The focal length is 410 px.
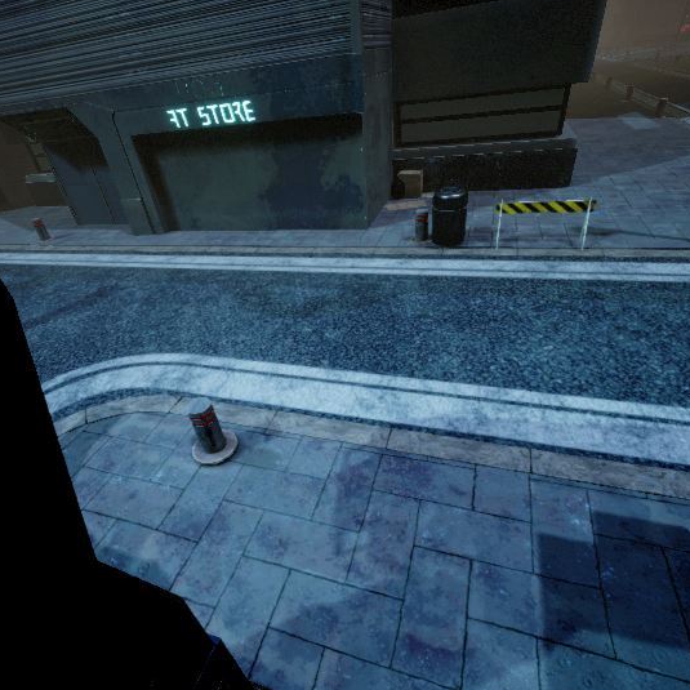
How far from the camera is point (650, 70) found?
99.2ft

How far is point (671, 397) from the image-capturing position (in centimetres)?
415

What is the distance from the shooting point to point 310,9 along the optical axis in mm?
7037

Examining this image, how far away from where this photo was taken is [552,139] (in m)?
9.65

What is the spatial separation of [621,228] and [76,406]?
9.03 meters

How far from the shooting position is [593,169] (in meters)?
11.0

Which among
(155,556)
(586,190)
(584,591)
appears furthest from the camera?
(586,190)

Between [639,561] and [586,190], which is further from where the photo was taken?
[586,190]

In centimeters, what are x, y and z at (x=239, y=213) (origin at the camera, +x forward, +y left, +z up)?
(966, 248, 300)

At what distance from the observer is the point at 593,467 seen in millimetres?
3507

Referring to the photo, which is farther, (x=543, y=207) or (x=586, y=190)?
(x=586, y=190)

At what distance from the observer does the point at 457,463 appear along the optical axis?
12.1 feet

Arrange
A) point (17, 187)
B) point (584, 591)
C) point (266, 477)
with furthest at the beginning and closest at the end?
point (17, 187)
point (266, 477)
point (584, 591)

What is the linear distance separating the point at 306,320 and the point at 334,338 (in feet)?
2.31

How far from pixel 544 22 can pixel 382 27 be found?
3.14 m

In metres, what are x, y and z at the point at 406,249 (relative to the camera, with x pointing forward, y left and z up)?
(7.94, -1.13, 1.75)

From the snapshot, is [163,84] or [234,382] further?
[163,84]

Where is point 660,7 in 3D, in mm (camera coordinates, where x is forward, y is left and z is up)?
(52603, -36355, 38839)

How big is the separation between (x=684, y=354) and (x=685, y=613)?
307 centimetres

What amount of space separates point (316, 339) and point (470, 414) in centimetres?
232

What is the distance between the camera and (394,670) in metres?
2.40

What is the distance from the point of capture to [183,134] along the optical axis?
901 cm

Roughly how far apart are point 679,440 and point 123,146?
11016mm
